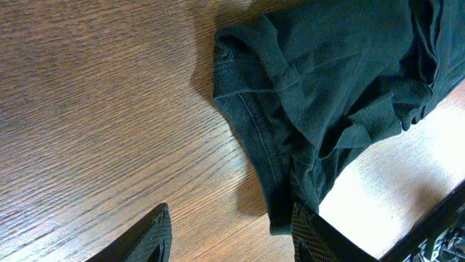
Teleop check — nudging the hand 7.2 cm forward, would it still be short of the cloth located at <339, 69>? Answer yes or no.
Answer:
Yes
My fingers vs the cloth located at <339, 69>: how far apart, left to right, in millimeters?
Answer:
Right: 74 mm
